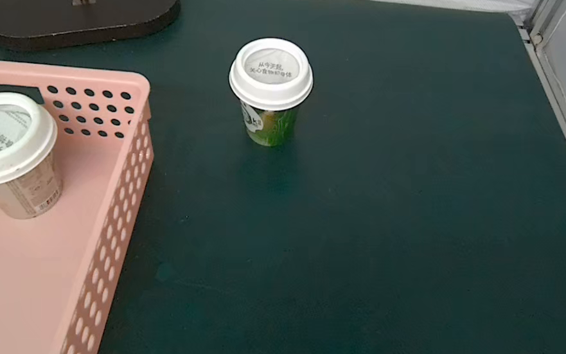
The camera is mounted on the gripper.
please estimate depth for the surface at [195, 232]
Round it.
37 centimeters
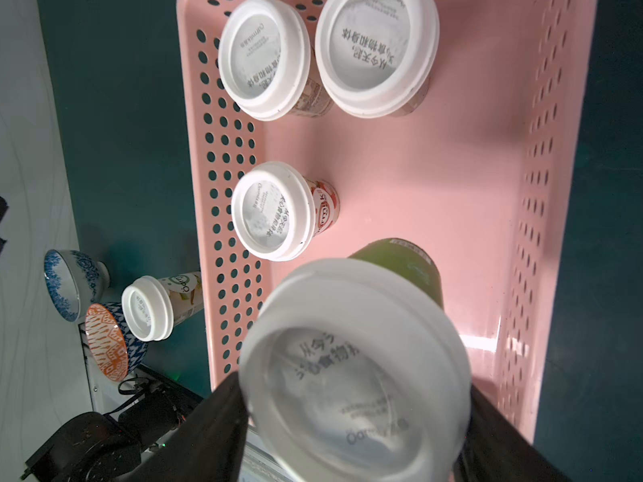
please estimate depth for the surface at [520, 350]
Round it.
15 centimeters
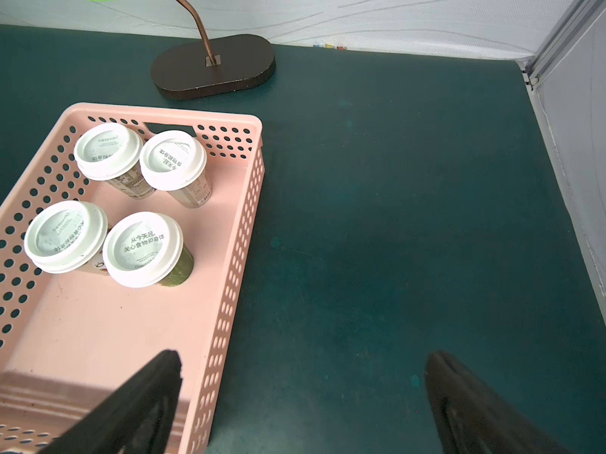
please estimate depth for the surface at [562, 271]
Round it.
32 centimeters
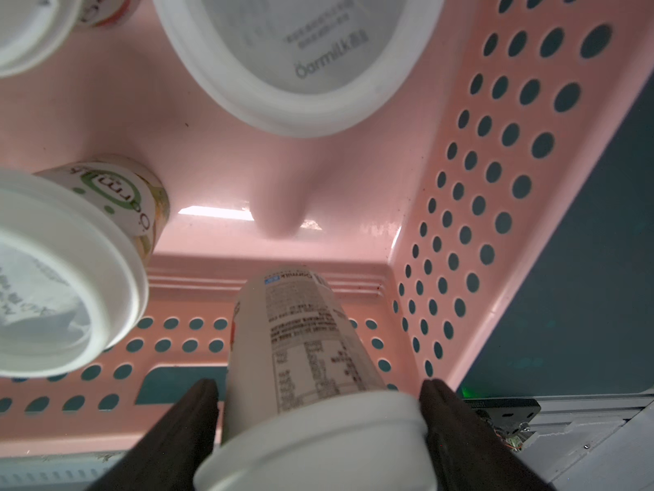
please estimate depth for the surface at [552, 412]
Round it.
37 centimeters
